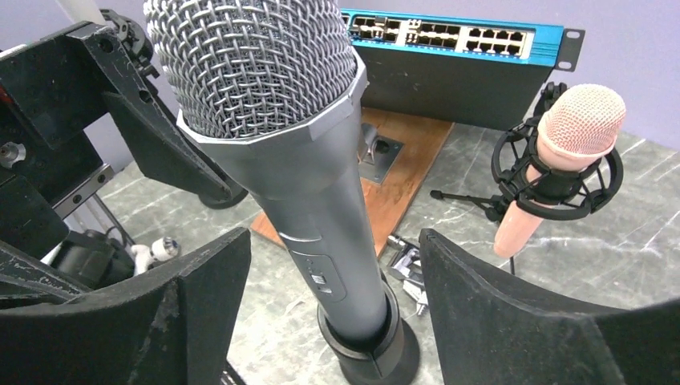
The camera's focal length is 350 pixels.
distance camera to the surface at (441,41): 0.385 m
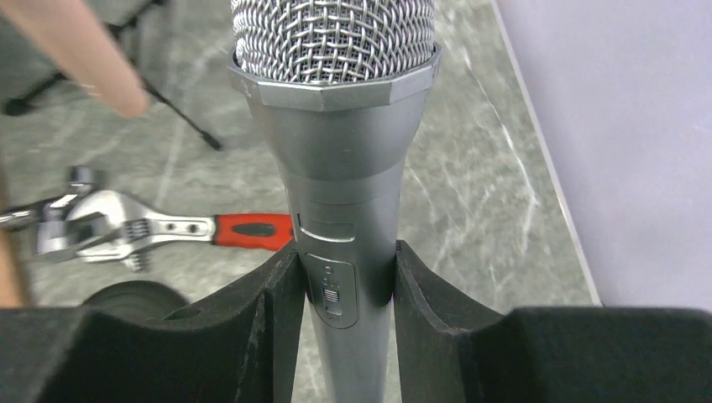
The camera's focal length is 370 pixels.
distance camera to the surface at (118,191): 0.347 m
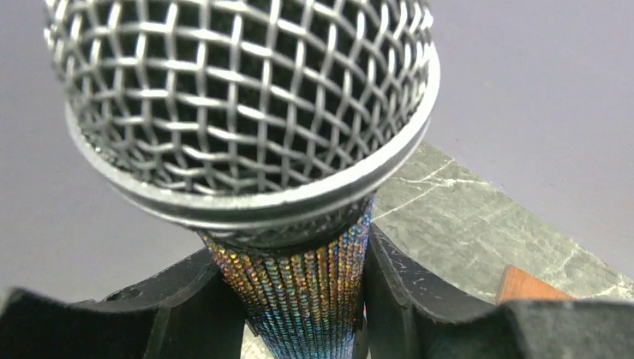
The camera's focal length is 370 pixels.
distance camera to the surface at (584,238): 0.539 m
